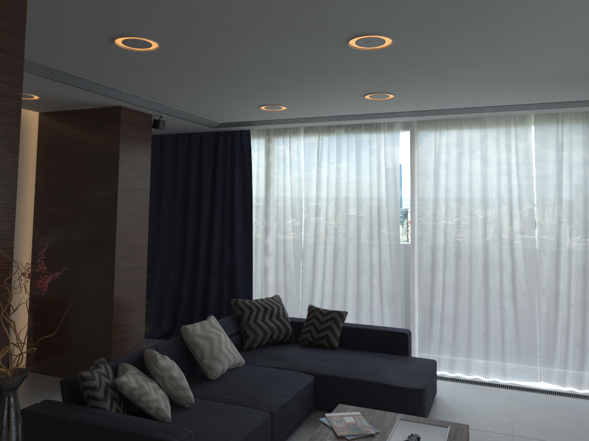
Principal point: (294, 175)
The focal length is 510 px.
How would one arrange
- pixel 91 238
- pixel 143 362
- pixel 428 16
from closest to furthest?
pixel 428 16, pixel 143 362, pixel 91 238

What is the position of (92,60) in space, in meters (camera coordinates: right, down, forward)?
(-1.31, -0.75, 3.30)

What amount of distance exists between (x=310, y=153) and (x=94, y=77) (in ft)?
8.84

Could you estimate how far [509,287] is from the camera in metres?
4.90

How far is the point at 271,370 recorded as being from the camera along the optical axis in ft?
13.4

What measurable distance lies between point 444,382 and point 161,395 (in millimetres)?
2863

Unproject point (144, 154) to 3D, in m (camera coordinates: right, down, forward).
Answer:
(-1.48, -0.21, 5.03)

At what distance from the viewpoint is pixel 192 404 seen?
327 cm

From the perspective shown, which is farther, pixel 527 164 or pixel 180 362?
pixel 527 164

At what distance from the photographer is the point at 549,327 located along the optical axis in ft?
15.5

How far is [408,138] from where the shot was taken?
5.51 metres

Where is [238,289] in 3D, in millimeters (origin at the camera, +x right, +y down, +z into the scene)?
(-648, 1339, 5933)

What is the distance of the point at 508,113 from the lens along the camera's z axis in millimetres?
4838

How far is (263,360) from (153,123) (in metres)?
2.58

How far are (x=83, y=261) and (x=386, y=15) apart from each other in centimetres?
369

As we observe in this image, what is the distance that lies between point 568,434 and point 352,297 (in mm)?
2359

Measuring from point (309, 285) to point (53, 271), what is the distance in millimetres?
2645

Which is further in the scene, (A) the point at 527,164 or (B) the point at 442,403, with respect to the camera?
(A) the point at 527,164

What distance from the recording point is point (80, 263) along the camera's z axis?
4.77 metres

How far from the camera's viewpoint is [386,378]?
3.93 m

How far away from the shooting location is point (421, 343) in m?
5.16

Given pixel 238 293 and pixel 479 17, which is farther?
pixel 238 293

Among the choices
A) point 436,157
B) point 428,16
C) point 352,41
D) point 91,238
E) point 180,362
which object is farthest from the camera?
point 436,157
